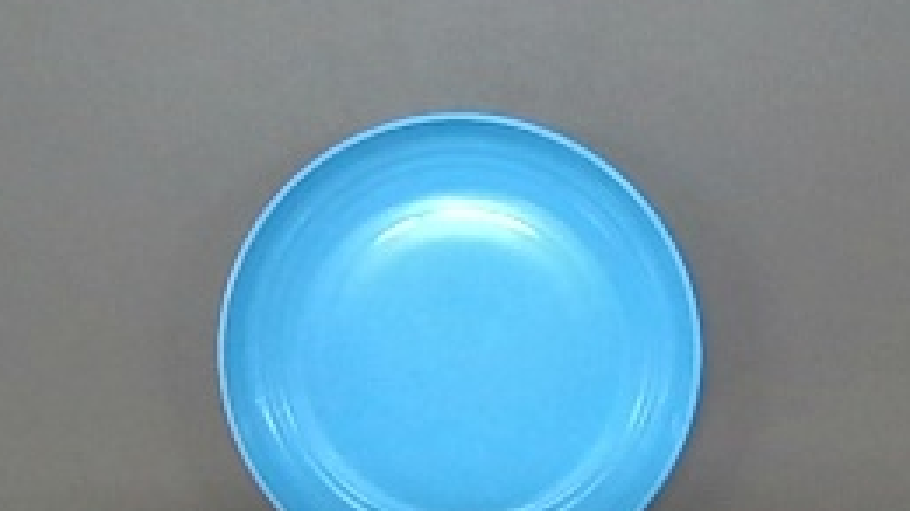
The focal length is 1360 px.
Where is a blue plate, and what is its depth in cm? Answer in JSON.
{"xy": [460, 358], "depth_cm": 57.6}
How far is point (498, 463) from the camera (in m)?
0.580
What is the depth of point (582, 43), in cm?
56.6
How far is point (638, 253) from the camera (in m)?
0.561
